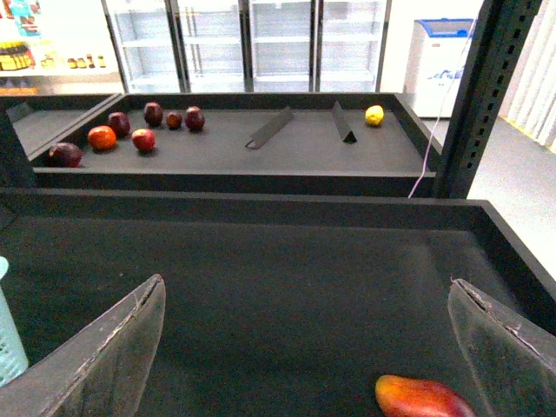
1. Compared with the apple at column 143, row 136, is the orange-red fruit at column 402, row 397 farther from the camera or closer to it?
Closer.
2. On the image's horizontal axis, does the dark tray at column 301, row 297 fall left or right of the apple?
Right.
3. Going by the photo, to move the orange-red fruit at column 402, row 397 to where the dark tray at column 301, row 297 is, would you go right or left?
Left.
